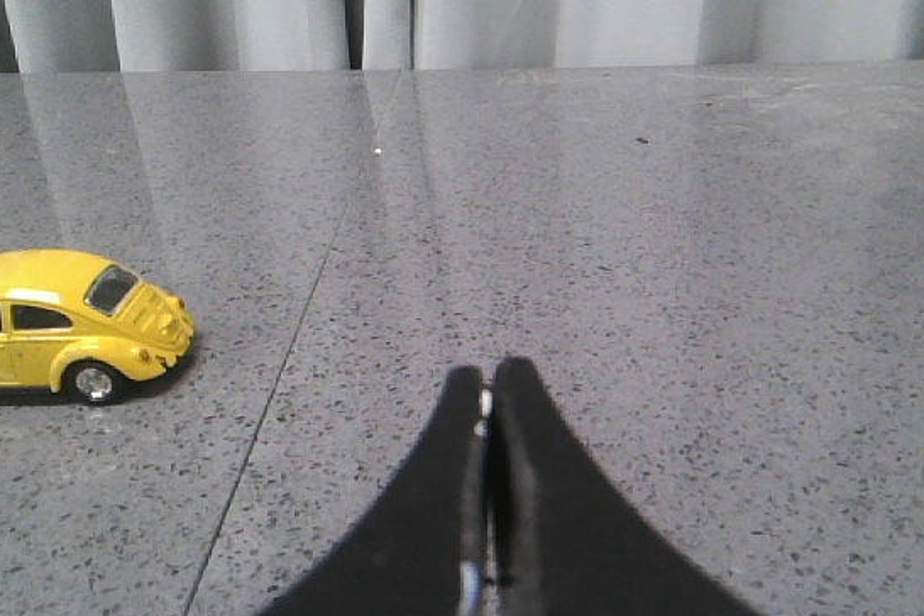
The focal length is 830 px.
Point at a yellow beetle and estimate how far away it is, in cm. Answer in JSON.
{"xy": [58, 319], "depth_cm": 27.3}
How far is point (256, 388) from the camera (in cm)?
28.5
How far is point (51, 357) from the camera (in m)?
0.274
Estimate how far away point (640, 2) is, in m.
0.678
